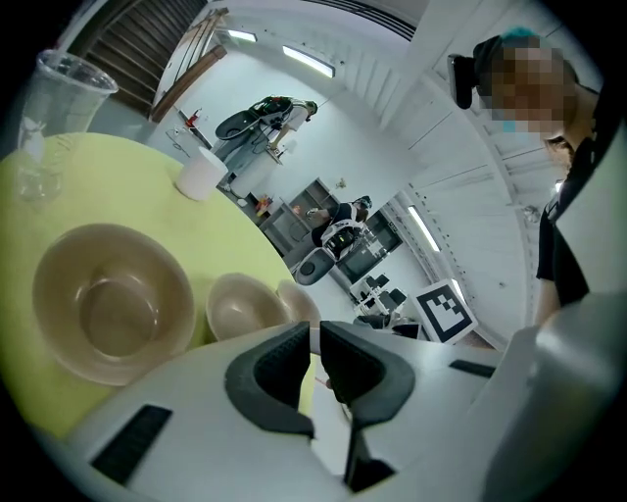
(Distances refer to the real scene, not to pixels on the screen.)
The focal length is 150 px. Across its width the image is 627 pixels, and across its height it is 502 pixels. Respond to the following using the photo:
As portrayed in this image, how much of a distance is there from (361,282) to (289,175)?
3.884m

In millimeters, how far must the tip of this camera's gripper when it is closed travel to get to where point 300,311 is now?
206

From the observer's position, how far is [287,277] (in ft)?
1.345

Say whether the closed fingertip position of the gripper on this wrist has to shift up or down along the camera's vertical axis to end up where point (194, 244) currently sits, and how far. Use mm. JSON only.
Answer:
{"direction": "up", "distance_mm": 62}

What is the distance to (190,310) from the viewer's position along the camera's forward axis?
9.2cm

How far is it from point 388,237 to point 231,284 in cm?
482.2

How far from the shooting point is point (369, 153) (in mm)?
2025

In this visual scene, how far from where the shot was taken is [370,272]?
434.2 centimetres

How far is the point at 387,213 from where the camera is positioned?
12.915 feet

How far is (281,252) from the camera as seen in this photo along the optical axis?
232.8 cm

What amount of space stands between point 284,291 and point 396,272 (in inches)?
190.81

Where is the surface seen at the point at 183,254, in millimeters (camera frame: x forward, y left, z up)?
(169, 181, -6)

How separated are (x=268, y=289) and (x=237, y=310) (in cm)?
5.2

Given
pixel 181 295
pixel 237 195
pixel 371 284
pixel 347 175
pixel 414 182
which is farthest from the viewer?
pixel 371 284

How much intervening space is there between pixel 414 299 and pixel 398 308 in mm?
3422

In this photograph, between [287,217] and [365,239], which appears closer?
[287,217]

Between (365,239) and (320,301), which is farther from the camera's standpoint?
(365,239)

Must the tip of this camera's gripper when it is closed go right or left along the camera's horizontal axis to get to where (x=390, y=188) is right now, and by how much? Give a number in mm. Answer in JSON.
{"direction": "right", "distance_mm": 1232}

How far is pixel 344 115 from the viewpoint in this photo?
1915mm

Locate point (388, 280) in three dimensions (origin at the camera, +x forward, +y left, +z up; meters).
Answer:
(4.049, -2.222, -0.909)

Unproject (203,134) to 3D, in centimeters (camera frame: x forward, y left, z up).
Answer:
(209.6, 219.7, 231.3)

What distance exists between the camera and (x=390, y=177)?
208.8 cm

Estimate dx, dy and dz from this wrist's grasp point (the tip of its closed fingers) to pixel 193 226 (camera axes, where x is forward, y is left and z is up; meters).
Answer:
(0.108, 0.219, 0.094)

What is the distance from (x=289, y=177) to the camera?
2128 mm

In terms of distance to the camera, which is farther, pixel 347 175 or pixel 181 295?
pixel 347 175

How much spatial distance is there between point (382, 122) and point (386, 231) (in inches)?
123.62

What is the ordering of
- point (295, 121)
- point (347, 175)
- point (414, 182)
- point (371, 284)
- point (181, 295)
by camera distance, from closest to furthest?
point (181, 295), point (295, 121), point (347, 175), point (414, 182), point (371, 284)
